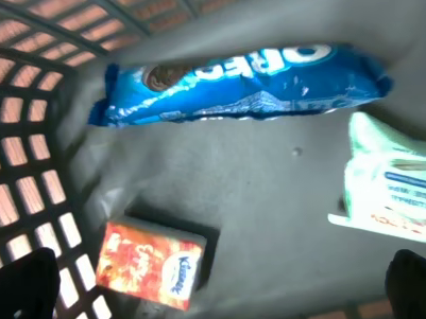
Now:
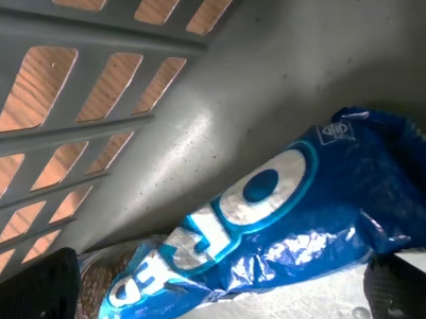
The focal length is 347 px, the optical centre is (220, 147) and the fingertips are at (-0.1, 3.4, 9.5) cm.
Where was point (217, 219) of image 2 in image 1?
[280, 55]
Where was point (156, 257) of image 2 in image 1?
[242, 58]
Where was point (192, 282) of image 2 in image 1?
[255, 78]
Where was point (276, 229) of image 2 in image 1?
[310, 68]
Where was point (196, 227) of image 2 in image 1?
[264, 56]
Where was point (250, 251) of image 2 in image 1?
[293, 74]
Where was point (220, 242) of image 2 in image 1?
[277, 65]
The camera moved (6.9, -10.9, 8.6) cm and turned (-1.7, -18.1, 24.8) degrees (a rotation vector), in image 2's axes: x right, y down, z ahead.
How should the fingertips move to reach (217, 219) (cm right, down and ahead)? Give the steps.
Same point in image 1: (280, 55)
Lens distortion: small
With the camera's turn undone = (280, 55) rotated by (1.7, 18.1, -24.8) degrees = (347, -8)
Parallax in y = -8 − 219 = -227 px
Pixels from centre = -8 − 147 = -155 px
Depth = (focal length × move down − pixels from centre × move ahead) ÷ parallax = (347 × (-10.9) − (-155) × 8.6) ÷ (-227) = (-3782.3 − (-1333)) ÷ (-227) = -2449.3 ÷ (-227) = 10.8 cm
Right of the camera = (x − centre x) × depth ÷ focal length = (217 − 220) × 10.8 ÷ 347 = -0.1 cm
Down from the camera = (y − centre y) × depth ÷ focal length = (219 − 147) × 10.8 ÷ 347 = 2.2 cm
Offset = (right, down, depth) − fingertips = (-0.1, 2.2, 10.8) − (-0.1, 3.4, 9.5) = (0.0, -1.2, 1.3) cm
Between the fingers? no
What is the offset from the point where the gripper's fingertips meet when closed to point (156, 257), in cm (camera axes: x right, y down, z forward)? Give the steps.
Same point in image 1: (242, 58)
Lens distortion: small
With the camera's turn undone = (242, 58) rotated by (1.7, 18.1, -24.8) degrees = (309, 17)
Parallax in y = 17 − 257 = -240 px
Pixels from centre = 17 − 147 = -130 px
Depth = (focal length × move down − pixels from centre × move ahead) ÷ parallax = (347 × (-10.9) − (-130) × 8.6) ÷ (-240) = (-3782.3 − (-1118)) ÷ (-240) = -2664.3 ÷ (-240) = 11.1 cm
Right of the camera = (x − centre x) × depth ÷ focal length = (156 − 220) × 11.1 ÷ 347 = -2.0 cm
Down from the camera = (y − centre y) × depth ÷ focal length = (257 − 147) × 11.1 ÷ 347 = 3.5 cm
Offset = (right, down, depth) − fingertips = (-2.0, 3.5, 11.1) − (-0.1, 3.4, 9.5) = (-1.9, 0.1, 1.6) cm
Between the fingers? maybe
